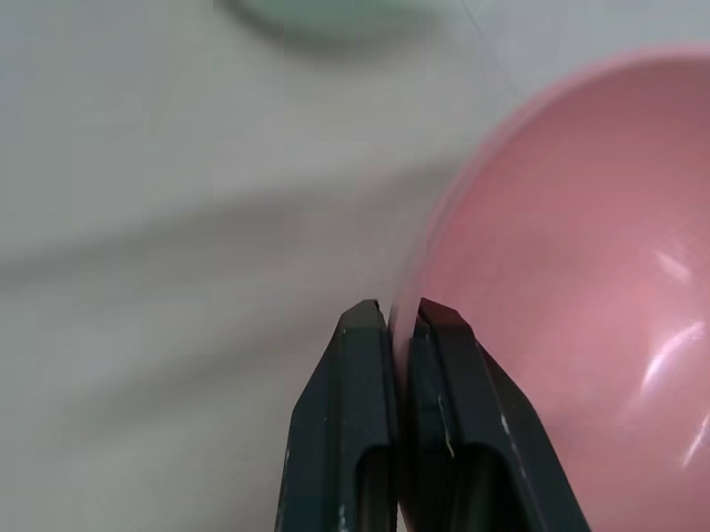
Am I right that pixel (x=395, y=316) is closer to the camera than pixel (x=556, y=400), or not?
Yes
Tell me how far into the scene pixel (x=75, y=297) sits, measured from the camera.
About 0.130 m.
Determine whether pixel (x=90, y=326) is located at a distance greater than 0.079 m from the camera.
Yes
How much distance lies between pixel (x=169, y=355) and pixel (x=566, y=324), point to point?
Estimated: 0.123 m.
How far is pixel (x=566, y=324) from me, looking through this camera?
0.134 m from the camera.
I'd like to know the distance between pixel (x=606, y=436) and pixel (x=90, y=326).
roughly 0.162 m
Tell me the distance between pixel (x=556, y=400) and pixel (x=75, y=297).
It's about 0.148 m.
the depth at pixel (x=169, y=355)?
The camera is 0.135 m from pixel (x=169, y=355).
